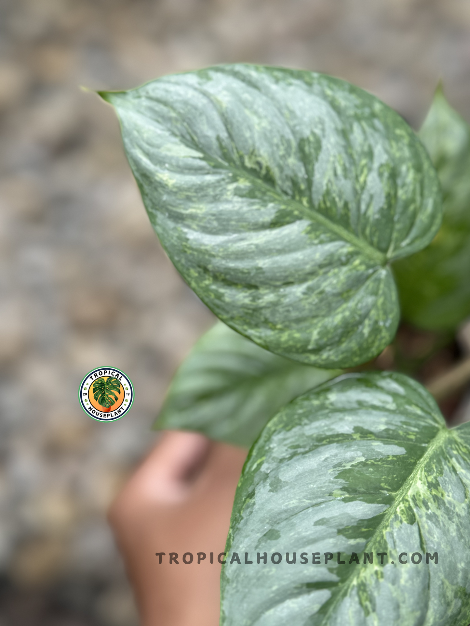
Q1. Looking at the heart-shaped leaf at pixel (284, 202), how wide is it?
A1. 98 millimetres

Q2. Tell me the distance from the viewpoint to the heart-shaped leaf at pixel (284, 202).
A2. 326 millimetres

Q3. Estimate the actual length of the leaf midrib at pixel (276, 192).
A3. 118 millimetres

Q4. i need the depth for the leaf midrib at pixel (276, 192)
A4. 325 millimetres

